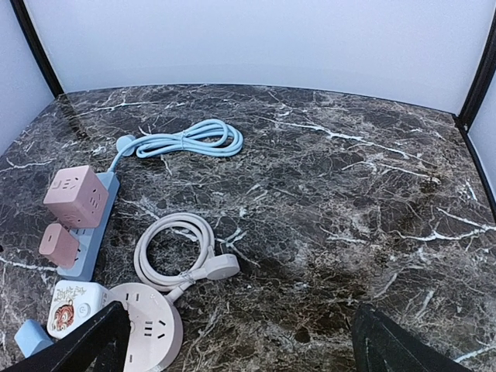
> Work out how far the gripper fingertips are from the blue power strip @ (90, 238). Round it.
About 0.29 metres.
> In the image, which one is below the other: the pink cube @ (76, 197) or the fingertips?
The fingertips.
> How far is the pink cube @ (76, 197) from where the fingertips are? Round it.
About 0.27 metres.
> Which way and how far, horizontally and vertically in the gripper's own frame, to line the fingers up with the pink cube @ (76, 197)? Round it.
Left 0.19 metres; down 0.04 metres.
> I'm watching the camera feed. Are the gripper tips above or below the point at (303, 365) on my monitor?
Above.
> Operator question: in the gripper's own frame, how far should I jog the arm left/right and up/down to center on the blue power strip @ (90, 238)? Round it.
Left 0.20 metres; down 0.10 metres.
